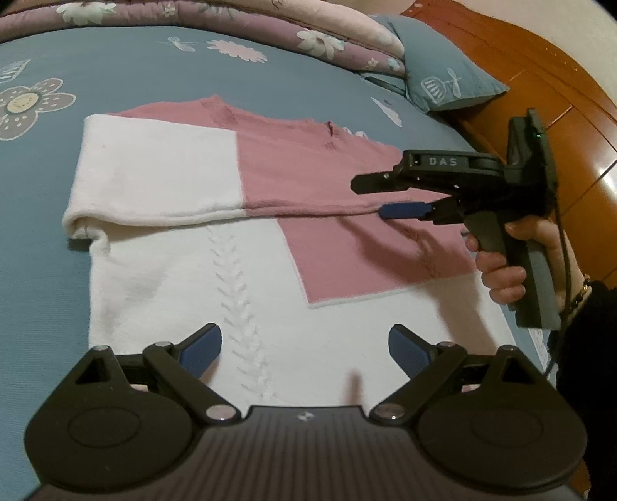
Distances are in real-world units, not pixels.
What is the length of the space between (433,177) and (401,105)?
0.74 meters

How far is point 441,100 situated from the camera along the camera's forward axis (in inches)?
32.23

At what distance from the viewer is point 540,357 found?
33.8 cm

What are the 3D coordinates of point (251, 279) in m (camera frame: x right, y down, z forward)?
(-0.038, 0.014, 0.201)

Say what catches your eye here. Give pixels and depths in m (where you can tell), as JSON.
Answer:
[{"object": "sweater", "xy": [270, 247], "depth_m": 0.225}, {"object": "pink-and-white sleeve", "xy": [185, 181], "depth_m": 0.218}, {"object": "blue floral bedspread", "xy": [38, 270]}, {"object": "pillow", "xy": [443, 81], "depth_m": 0.792}]

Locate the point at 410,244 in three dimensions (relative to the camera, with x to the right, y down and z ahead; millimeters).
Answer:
(120, -18, 314)

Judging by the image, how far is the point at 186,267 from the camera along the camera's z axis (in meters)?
0.18

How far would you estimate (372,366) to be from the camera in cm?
20.1

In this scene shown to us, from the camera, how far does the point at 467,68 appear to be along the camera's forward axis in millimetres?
776

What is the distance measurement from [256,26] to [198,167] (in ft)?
2.25

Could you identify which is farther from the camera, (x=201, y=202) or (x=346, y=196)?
(x=346, y=196)

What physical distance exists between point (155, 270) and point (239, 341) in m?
0.07

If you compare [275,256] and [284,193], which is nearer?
[275,256]

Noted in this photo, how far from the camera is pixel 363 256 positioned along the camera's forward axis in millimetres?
266

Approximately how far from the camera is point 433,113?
943 mm

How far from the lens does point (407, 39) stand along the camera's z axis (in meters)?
0.82

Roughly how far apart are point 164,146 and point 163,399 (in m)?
0.24

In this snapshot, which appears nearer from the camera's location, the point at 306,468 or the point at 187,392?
the point at 306,468
